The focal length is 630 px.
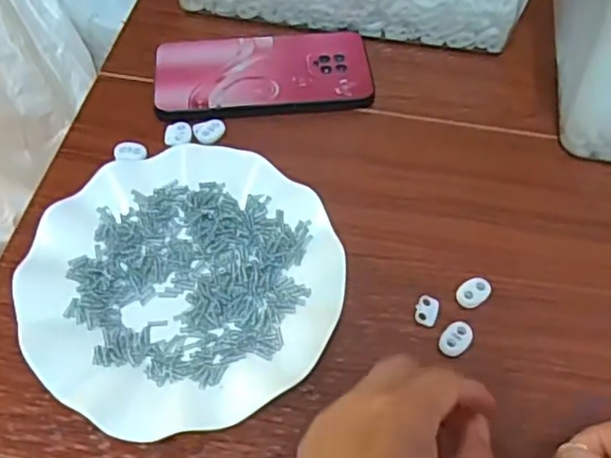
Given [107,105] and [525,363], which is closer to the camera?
[525,363]

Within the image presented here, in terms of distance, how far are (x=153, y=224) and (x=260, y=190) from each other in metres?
0.073

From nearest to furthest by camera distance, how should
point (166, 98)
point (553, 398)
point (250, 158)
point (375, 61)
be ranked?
point (553, 398)
point (250, 158)
point (166, 98)
point (375, 61)

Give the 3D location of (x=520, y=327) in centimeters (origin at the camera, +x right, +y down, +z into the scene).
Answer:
(12.8, 5.9, 37.8)

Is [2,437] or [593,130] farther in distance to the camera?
[593,130]

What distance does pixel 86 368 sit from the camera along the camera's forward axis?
343 millimetres

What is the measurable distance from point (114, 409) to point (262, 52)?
0.295 m

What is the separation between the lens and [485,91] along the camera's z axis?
0.492 m

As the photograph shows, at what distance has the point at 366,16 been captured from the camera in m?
0.505

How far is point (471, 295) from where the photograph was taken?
0.385 m

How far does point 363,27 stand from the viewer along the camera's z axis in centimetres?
51.4

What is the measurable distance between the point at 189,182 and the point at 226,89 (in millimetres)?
94

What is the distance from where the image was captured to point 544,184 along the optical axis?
1.435ft

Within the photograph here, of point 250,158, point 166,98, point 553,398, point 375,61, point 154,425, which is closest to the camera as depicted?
point 154,425

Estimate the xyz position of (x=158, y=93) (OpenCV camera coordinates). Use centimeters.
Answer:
(-10.9, -10.0, 46.7)

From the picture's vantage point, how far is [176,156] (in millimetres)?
423

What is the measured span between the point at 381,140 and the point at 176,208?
6.10 inches

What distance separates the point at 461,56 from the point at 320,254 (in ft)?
0.783

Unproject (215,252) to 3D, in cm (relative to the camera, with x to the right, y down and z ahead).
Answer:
(-5.7, 1.5, 39.6)

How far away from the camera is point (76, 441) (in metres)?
0.342

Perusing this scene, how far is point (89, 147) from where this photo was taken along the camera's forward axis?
0.449 metres

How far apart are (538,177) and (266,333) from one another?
0.222 m
